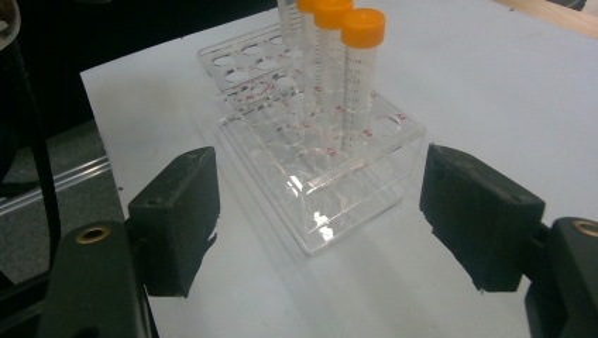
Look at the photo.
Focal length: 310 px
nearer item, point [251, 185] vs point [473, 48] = point [251, 185]
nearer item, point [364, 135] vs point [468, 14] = point [364, 135]
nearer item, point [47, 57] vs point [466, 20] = point [466, 20]
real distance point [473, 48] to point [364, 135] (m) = 0.261
